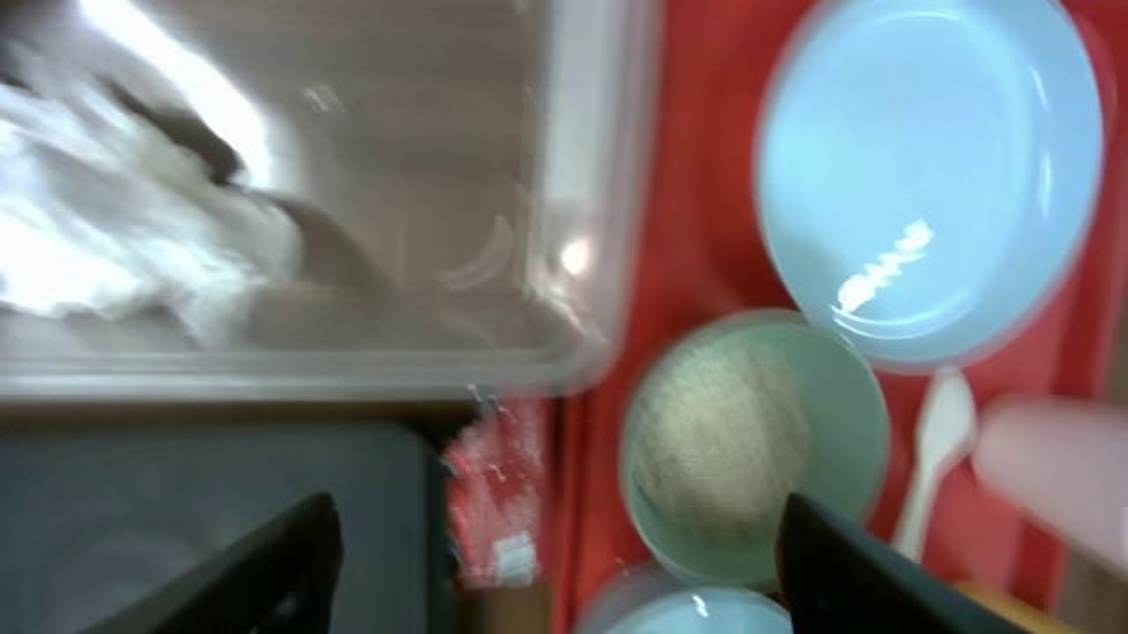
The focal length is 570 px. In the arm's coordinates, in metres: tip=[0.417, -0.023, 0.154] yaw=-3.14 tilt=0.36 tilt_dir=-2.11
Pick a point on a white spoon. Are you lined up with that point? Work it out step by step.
White spoon: at (945, 423)
Spot straight below the gripper: (492, 341)
Gap right in the picture ~ 0.242 m
Gap up in the picture ~ -0.050 m
Picture right, in the arm's axes = (cos(yaw), sin(yaw)) = (cos(-3.14), sin(-3.14)) = (-1.000, -0.002)
Picture up, in the arm's axes = (-sin(yaw), cos(yaw)) = (0.002, -1.000)
Move = gap right * picture right + gap up * picture up = 0.242 * (-1.000, -0.002) + (-0.050) * (0.002, -1.000) = (-0.242, 0.050) m
Target = tip + move = (0.417, -0.023) + (-0.242, 0.050) = (0.175, 0.027) m
Length of the move = sqrt((-0.242)**2 + 0.050**2) = 0.247 m
Lined up (within 0.02 m)? 0.247 >= 0.02, so no
